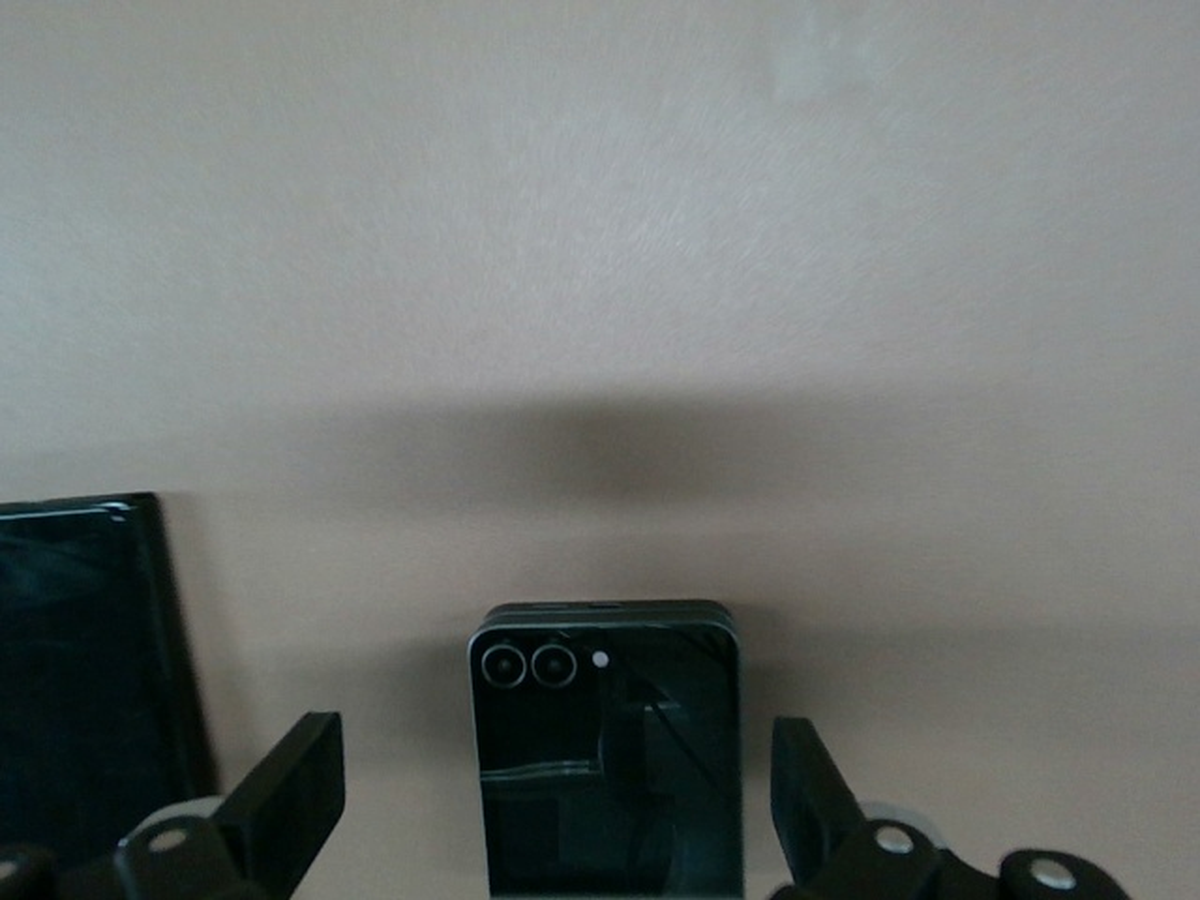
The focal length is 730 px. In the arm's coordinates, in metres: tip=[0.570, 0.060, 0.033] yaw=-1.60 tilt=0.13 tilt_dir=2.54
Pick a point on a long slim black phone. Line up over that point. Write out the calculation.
Long slim black phone: at (606, 702)
Going straight down, the gripper lands at: (570, 687)
Gap right in the picture: about 0.009 m
Gap up in the picture: about -0.004 m
Picture right, in the arm's axes = (cos(yaw), sin(yaw)) = (cos(-1.60), sin(-1.60)) = (-0.029, -1.000)
Picture up, in the arm's axes = (-sin(yaw), cos(yaw)) = (1.000, -0.029)
Move = gap right * picture right + gap up * picture up = 0.009 * (-0.029, -1.000) + (-0.004) * (1.000, -0.029) = (-0.004, -0.009) m
Goal = tip + move = (0.570, 0.060) + (-0.004, -0.009) = (0.566, 0.051) m
Length of the move = sqrt((-0.004)^2 + (-0.009)^2) = 0.010 m
Lined up before the move (within 0.02 m)? 0.010 < 0.02, so yes
